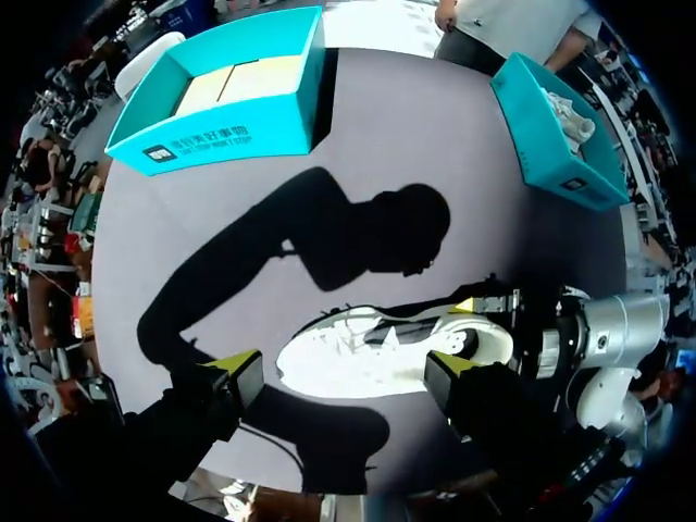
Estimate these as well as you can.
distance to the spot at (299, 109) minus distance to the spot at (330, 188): -105 mm
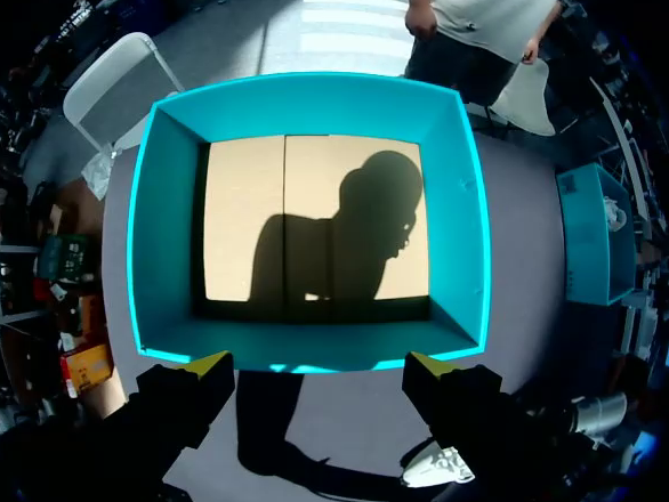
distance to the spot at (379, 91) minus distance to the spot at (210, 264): -87 mm
